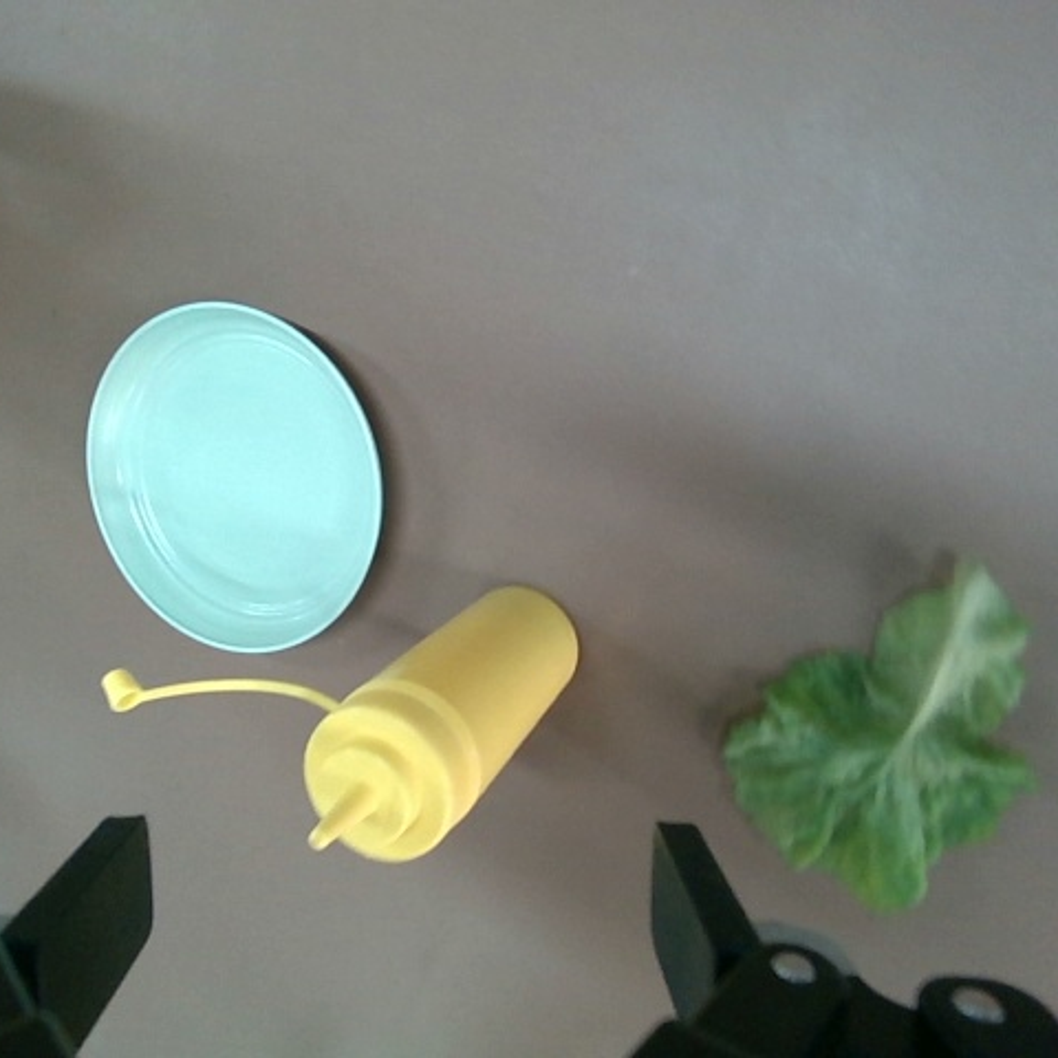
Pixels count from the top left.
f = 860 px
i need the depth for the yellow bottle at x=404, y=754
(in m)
The camera is 0.309 m from the yellow bottle at x=404, y=754.
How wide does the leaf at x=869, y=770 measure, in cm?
10.8 cm, roughly.
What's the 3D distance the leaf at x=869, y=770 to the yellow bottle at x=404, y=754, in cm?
I get 22.4 cm.
